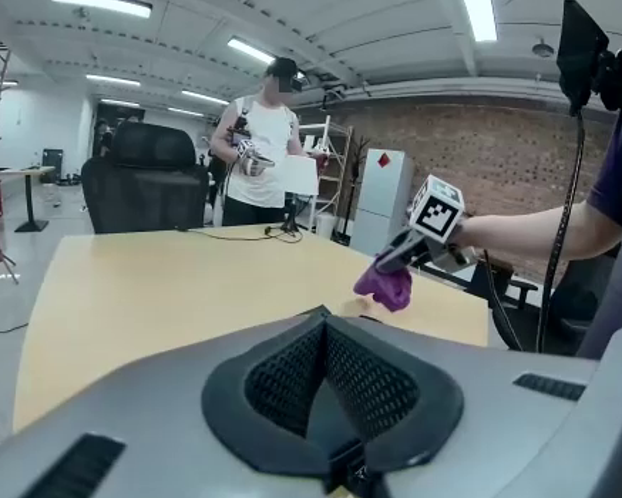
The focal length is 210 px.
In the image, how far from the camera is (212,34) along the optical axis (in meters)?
2.016

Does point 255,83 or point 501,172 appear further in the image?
point 255,83

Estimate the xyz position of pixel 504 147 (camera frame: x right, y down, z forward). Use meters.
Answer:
(2.361, -1.149, 1.854)

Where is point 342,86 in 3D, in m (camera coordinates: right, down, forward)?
(0.513, -2.736, 2.969)

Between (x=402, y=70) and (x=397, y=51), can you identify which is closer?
(x=397, y=51)

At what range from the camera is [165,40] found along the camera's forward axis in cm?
205.4

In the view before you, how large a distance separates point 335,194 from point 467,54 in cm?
286.6

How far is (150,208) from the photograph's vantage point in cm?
72.3

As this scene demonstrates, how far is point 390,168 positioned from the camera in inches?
95.43

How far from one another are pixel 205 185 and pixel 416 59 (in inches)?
123.09

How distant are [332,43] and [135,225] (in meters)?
3.121

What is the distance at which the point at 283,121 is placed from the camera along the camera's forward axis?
38.04 inches

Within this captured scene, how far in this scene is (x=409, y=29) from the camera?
1.473 metres

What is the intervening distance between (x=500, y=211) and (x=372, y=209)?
64.40 inches

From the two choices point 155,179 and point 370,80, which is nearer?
point 155,179

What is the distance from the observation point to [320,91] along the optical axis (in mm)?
3303

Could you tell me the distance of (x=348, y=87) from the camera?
9.760 feet

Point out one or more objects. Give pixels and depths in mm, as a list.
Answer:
- cloth (383, 286): 429 mm
